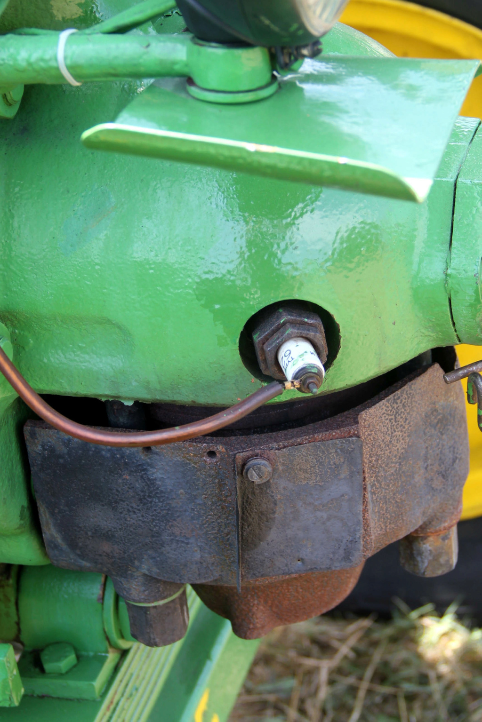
the green metal flange located at (229,73) observed depth ... 22.1 inches
depth at the white zip tie ... 22.6 inches
camera-to-spark plug located at (301,364) distance ... 23.5 inches
depth of the hex nut on spark plug located at (285,332) ... 24.1 inches
camera-to-rusty metal cover located at (304,511) distance ... 26.6 inches
the spark plug located at (301,364) / the green metal flange located at (229,73) distance ... 5.7 inches
pixel (191,389) camera depth ... 25.3 inches
